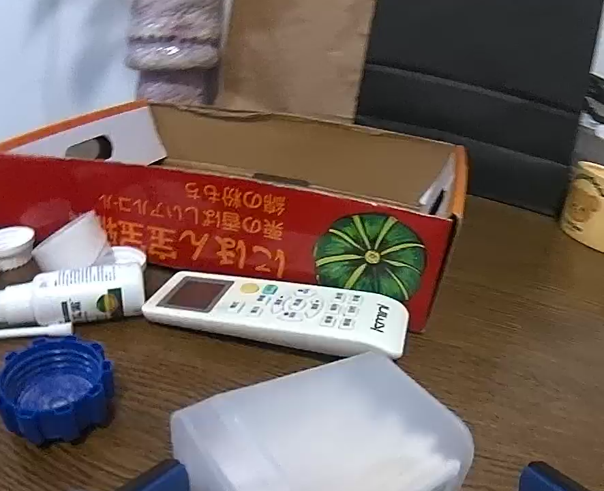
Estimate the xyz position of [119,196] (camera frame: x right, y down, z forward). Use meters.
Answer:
(-0.110, -0.032, 0.293)

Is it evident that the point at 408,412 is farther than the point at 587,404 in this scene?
No

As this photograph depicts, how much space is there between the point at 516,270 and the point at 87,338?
31.3 cm

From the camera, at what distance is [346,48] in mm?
599

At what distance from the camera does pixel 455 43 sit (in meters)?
0.519

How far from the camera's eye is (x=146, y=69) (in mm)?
629

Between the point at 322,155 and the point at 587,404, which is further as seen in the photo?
the point at 322,155

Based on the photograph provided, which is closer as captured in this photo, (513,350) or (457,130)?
(513,350)

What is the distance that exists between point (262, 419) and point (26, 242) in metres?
0.243

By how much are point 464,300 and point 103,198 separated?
0.239 metres

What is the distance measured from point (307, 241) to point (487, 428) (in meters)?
0.132

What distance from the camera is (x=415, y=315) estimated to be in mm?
268

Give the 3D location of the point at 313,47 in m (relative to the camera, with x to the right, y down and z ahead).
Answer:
(0.009, -0.253, 0.610)

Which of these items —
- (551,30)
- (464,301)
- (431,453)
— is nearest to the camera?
(431,453)

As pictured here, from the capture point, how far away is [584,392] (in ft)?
0.778

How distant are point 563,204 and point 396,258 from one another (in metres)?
0.372

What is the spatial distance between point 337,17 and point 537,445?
0.552 metres

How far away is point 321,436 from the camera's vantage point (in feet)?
0.461

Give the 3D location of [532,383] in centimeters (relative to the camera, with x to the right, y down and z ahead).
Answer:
(12.2, 7.0, 24.1)

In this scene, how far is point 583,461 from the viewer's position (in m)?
0.189

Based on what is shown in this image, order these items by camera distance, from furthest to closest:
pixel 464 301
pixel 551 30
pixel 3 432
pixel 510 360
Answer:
pixel 551 30, pixel 464 301, pixel 510 360, pixel 3 432

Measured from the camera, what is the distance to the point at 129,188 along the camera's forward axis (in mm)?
288

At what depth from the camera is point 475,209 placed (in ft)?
1.670
